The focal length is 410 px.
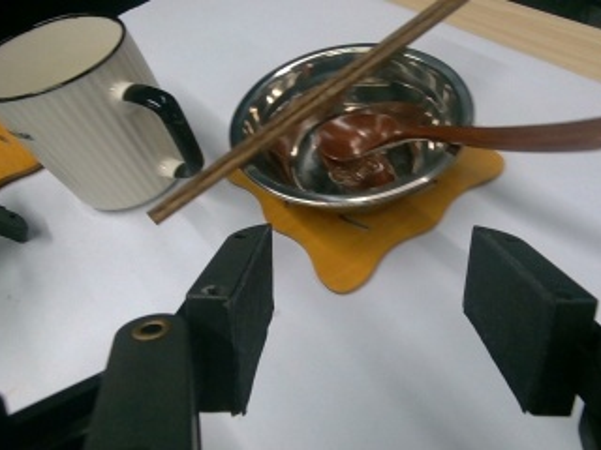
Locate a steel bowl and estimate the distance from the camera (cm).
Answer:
(355, 104), 27.7 cm

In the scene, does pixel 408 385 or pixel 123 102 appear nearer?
pixel 408 385

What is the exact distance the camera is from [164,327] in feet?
0.229

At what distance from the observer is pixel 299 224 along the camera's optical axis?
0.249m

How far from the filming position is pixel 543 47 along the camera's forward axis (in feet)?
1.136

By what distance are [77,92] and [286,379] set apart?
18.0 cm

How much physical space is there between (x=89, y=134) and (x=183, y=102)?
0.443 ft

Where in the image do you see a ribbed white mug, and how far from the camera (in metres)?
(74,120), 0.225 metres

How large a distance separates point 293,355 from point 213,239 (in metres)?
0.094

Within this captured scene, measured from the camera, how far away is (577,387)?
0.067 m

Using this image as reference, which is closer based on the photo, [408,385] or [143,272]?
[408,385]

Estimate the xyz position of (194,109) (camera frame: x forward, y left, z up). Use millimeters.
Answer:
(346, 87, 96)

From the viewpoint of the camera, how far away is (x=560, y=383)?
6.9 cm

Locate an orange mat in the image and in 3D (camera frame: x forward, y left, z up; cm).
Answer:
(355, 248), at (23.1, -3.2, -1.3)

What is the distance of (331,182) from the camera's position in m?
0.263

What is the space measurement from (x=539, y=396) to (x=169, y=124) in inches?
8.12

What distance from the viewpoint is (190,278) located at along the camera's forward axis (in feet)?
0.806

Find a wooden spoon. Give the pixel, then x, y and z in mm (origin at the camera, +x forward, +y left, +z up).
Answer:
[496,134], at (179, -89, 41)

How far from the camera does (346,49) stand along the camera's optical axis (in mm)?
267

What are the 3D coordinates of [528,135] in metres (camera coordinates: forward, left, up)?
(0.165, -0.096, 0.038)

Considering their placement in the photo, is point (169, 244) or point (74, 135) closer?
point (74, 135)
